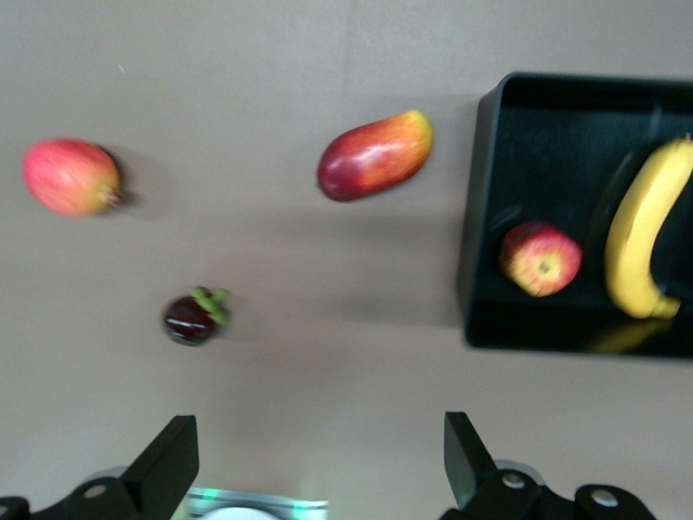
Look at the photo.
Moving the banana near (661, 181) only sideways to close the gap with the red apple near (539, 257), does it go left or right?
left
Would a person facing the camera see the red apple to the left of the banana?
no
